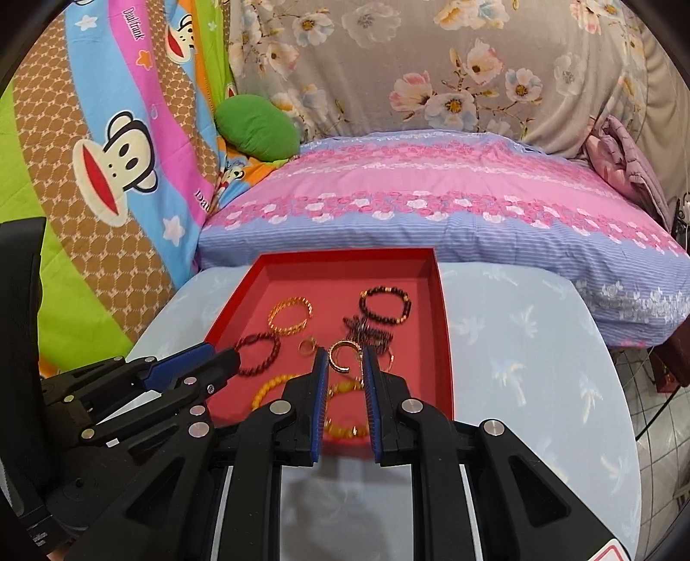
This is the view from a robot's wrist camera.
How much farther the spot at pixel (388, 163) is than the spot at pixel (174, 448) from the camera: 63 cm.
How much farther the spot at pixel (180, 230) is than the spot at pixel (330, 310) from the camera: 12 cm.
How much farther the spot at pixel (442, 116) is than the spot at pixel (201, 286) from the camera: 45 cm.
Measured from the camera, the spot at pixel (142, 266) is 36 cm away.
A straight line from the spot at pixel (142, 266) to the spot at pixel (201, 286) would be 12 cm long.
